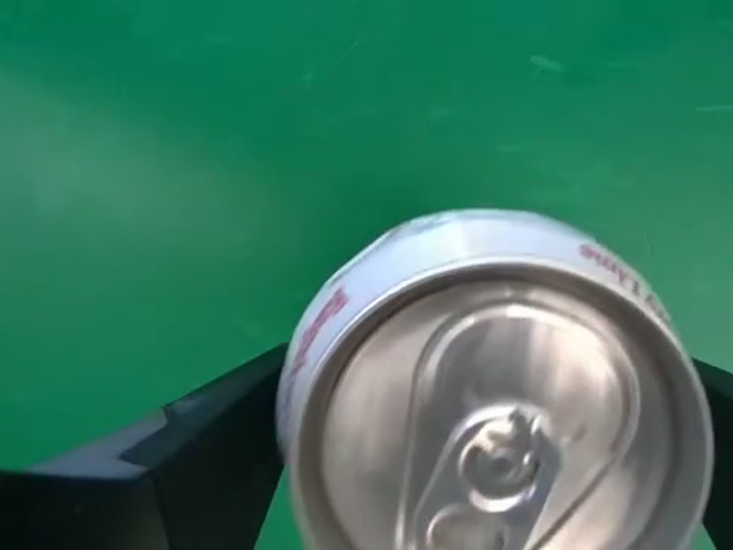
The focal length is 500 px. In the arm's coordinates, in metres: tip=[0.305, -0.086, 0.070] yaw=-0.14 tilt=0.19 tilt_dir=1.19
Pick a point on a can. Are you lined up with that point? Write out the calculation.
Can: at (494, 411)
Going straight down, the gripper lands at: (474, 366)
Offset right in the image ≈ -0.002 m
Offset up in the image ≈ 0.006 m, after correcting for the viewing angle (in raw pixels, the point is below the landing spot)
Image right, in the arm's axes = (cos(yaw), sin(yaw)) = (cos(-0.14), sin(-0.14)) = (0.990, -0.140)
Image up, in the arm's axes = (-sin(yaw), cos(yaw)) = (0.140, 0.990)
Move = offset right · image right + offset up · image up = -0.002 · (0.990, -0.140) + 0.006 · (0.140, 0.990) = (-0.001, 0.006) m
Target = tip + move = (0.305, -0.086) + (-0.001, 0.006) = (0.304, -0.080) m
Length of the move = √((-0.001)² + 0.006²) = 0.006 m
Lined up (within 0.02 m)? 0.006 < 0.02, so yes
